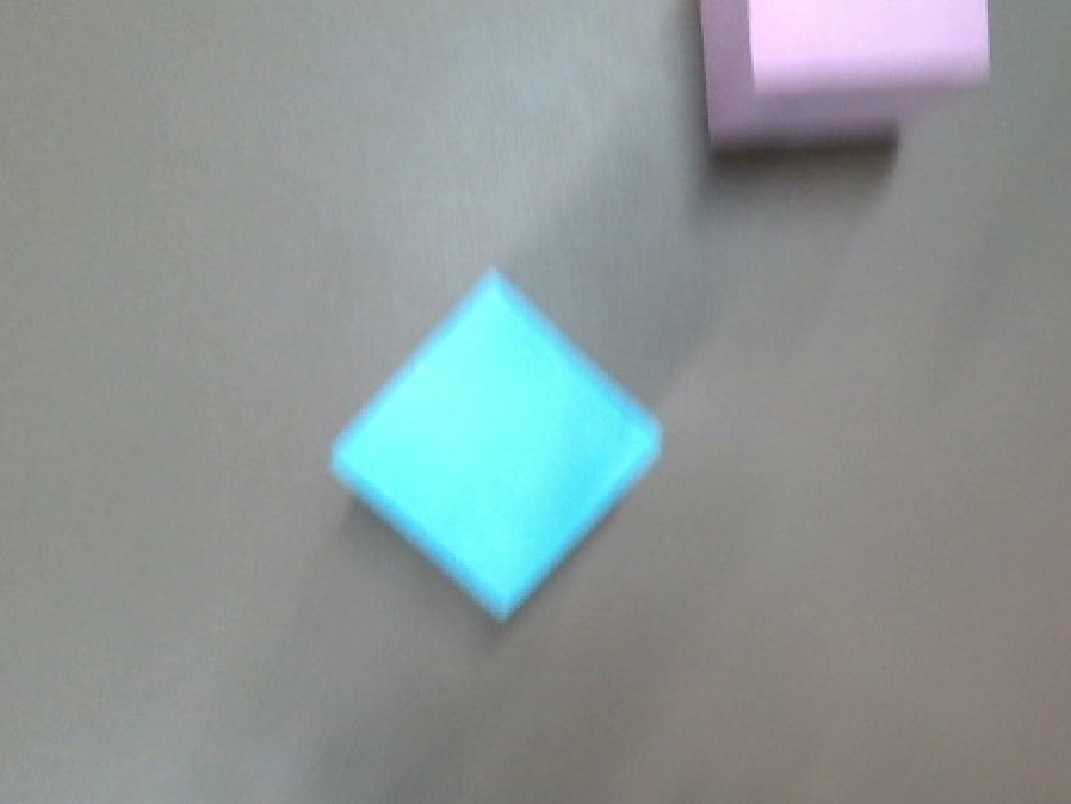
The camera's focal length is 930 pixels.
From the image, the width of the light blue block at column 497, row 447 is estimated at 6.0 centimetres.
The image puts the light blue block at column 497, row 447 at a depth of 22.7 centimetres.
